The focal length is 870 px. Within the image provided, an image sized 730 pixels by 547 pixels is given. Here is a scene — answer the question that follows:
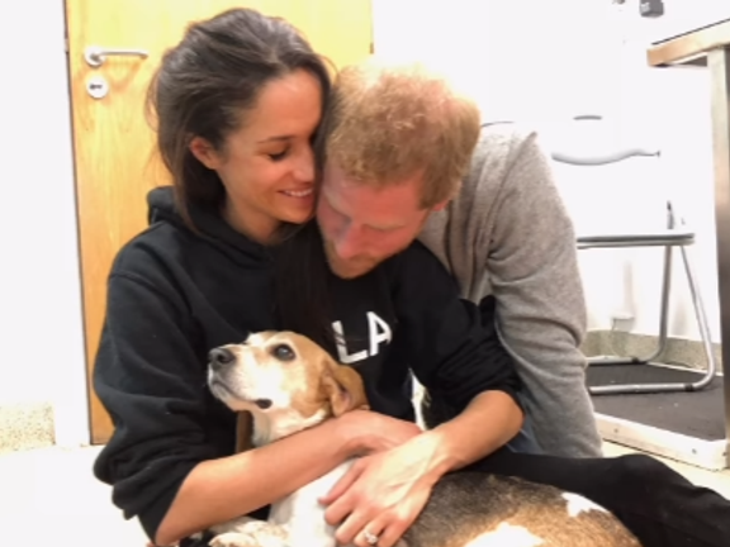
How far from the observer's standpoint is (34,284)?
269cm

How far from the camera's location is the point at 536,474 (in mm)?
1277

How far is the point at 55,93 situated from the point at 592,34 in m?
1.63

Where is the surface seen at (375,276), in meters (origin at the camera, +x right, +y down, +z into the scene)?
(0.02, 0.00, 1.26)

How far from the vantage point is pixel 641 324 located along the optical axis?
11.1 ft

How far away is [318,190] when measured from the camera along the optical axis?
44.3 inches

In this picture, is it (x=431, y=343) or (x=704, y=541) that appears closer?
(x=704, y=541)

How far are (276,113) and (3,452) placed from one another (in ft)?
6.61

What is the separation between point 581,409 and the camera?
1334mm

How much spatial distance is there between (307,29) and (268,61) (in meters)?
1.96

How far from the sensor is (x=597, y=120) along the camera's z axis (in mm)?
3133

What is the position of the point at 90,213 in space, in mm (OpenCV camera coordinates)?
(-862, -189, 2717)

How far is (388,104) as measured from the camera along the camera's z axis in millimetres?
1021

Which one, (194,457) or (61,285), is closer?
(194,457)

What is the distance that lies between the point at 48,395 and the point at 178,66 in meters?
1.89

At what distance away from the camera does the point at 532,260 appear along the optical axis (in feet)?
4.29

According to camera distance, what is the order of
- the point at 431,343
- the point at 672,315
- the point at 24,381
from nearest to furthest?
the point at 431,343 → the point at 24,381 → the point at 672,315

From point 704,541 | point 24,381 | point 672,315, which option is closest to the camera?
point 704,541

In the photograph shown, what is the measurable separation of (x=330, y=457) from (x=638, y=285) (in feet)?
8.13

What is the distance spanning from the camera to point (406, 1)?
312cm

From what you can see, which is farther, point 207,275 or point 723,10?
point 723,10

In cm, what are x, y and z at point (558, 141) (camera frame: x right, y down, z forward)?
(69, -47, 309)

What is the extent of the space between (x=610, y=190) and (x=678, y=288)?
0.46 m
